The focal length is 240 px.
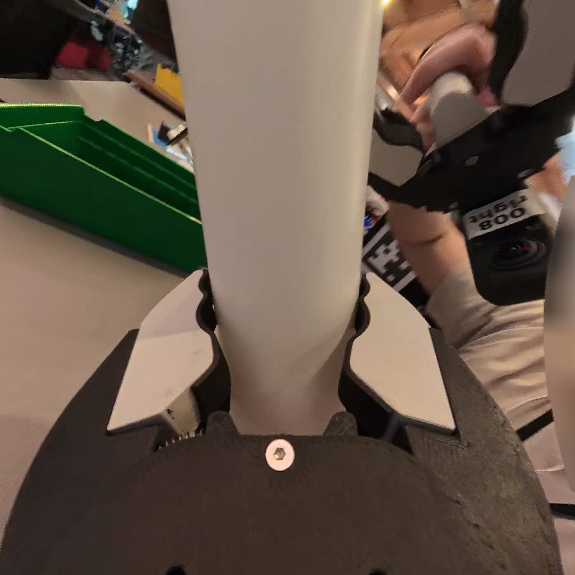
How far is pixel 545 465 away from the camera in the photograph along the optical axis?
275 millimetres

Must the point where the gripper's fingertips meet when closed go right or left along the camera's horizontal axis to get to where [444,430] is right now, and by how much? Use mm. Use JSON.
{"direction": "right", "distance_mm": 39}

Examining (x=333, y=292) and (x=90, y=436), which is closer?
(x=90, y=436)

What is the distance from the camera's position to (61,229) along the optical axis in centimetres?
33.2

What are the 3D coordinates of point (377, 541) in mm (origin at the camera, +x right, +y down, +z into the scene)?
(15, 41, 39)

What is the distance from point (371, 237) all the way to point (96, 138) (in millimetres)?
777

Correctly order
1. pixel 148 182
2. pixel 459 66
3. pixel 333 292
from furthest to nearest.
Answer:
pixel 148 182 → pixel 459 66 → pixel 333 292

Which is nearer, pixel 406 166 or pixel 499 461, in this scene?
pixel 499 461

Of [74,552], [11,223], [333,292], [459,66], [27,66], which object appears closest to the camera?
[74,552]

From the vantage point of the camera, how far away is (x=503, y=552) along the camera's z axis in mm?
40

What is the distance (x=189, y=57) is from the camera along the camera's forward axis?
2.62 inches

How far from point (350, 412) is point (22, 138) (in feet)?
1.416

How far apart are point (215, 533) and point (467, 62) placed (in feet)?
0.815

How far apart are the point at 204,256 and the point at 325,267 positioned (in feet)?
1.166

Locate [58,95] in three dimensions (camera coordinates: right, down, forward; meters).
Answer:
(-0.680, -0.571, 0.716)

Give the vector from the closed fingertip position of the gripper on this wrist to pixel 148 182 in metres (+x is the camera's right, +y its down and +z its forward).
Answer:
(-0.283, -0.207, 0.350)

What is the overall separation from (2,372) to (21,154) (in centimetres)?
25.7

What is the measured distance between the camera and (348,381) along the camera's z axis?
0.234ft

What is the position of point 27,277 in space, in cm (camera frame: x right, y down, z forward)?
(-28.1, -1.1, 26.1)

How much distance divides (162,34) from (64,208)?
2.254 m

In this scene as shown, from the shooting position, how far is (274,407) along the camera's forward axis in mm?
107

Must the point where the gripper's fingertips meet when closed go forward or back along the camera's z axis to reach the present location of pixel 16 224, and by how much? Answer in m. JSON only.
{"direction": "forward", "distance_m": 0.155}

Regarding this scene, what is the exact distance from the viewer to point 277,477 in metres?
0.047

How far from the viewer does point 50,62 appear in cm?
90.9

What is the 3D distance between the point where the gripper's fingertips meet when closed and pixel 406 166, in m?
0.107

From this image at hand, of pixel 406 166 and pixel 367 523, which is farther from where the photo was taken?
pixel 406 166

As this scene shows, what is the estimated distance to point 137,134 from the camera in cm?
85.6
